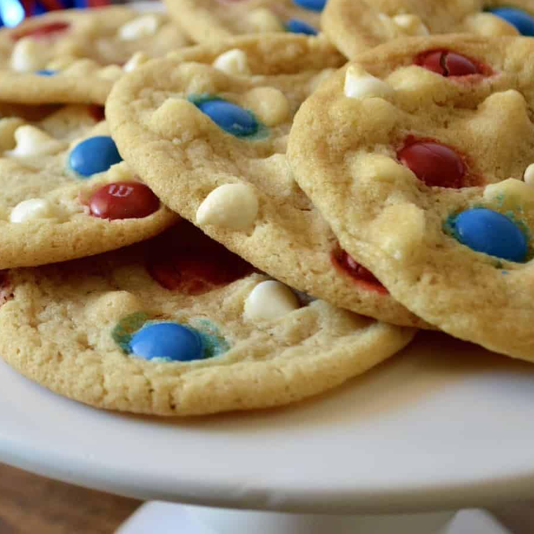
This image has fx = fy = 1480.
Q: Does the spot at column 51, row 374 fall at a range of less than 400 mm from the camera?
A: Yep
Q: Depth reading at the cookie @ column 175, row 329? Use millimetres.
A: 235
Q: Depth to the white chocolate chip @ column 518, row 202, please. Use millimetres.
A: 239
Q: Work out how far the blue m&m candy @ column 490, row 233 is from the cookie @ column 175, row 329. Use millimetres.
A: 52
